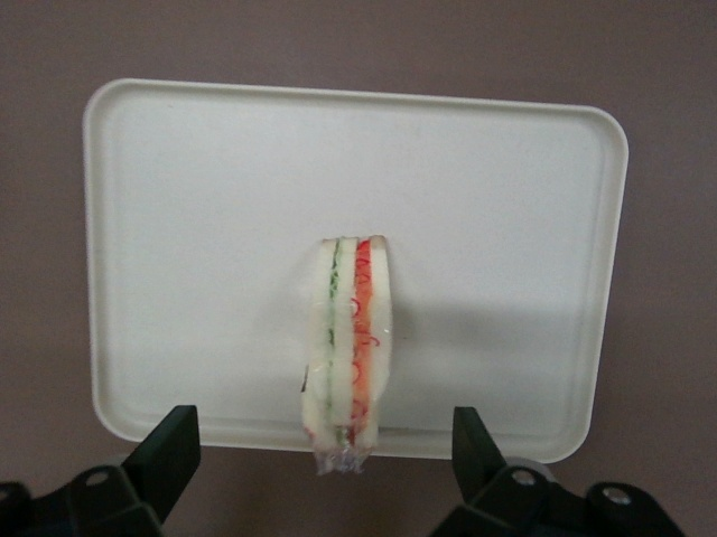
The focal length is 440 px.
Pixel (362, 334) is 7.1 cm above the tabletop.
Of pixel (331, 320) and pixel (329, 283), pixel (329, 283) is lower.
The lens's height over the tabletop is 32.2 cm.
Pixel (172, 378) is 0.0 cm above the tabletop.
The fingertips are 16.7 cm off the tabletop.
